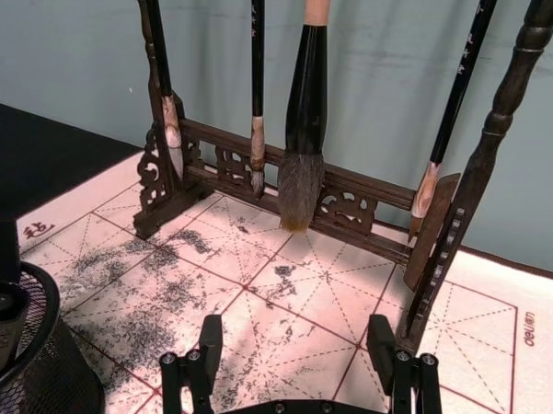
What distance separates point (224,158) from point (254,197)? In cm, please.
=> I'd say 4.1 centimeters.
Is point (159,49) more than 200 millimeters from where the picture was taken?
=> Yes.
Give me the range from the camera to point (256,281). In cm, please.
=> Somewhere near 30.3 centimeters.
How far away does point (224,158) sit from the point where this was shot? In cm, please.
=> About 30.3 centimeters.
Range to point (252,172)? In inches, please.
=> The camera is 11.0 inches from point (252,172).
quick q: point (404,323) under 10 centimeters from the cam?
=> No.
